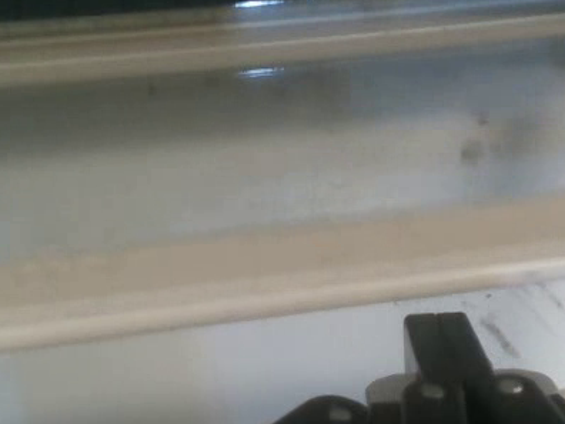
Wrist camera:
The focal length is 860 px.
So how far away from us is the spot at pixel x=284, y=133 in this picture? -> approx. 15.1 inches
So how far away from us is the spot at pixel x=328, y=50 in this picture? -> approx. 15.6 inches
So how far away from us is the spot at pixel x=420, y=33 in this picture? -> approx. 15.7 inches
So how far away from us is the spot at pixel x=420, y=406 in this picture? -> approx. 5.1 inches
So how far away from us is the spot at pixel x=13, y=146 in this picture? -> approx. 14.7 inches
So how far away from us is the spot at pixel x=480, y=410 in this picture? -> approx. 5.3 inches
